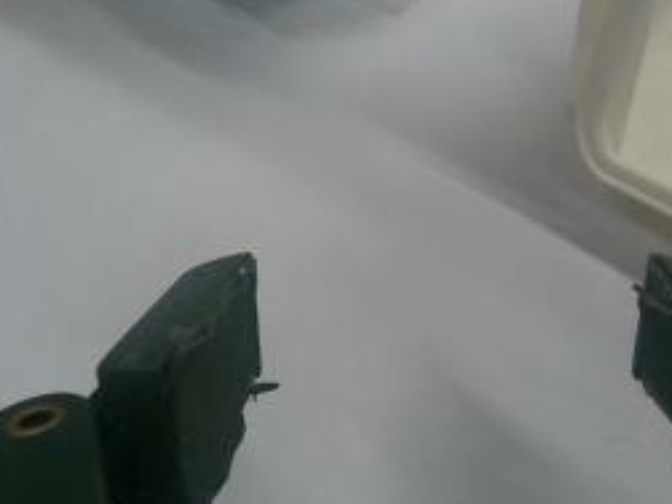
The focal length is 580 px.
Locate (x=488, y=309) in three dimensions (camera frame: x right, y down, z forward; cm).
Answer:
(4.1, 1.5, 15.1)

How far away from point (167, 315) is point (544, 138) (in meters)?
0.15

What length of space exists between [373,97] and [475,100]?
3.7 centimetres

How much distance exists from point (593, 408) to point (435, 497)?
0.04m

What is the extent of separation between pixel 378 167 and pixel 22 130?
4.99 inches

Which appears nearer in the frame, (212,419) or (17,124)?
(212,419)

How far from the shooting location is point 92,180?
19.6 centimetres

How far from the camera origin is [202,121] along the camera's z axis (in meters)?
0.21

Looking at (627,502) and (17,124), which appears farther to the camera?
(17,124)

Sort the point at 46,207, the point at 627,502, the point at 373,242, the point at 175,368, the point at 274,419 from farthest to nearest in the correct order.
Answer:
the point at 46,207 → the point at 373,242 → the point at 274,419 → the point at 627,502 → the point at 175,368

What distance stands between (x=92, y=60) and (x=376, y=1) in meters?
0.12

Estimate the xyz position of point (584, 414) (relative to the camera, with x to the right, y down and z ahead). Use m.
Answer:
(0.058, 0.038, 0.130)

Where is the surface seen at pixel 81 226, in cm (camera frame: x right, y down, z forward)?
(-7.6, -0.8, 18.4)

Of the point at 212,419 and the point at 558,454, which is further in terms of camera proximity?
the point at 558,454

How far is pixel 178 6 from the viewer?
0.856 ft

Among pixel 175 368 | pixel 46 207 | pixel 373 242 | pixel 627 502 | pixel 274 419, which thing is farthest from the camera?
pixel 46 207

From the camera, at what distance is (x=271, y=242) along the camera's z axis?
0.568 ft

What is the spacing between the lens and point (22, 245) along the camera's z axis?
0.595ft

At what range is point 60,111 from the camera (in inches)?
8.72

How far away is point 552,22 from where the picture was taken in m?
0.23

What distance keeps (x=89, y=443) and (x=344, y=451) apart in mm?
78

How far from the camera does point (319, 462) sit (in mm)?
131

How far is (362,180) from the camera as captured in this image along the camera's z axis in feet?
0.61
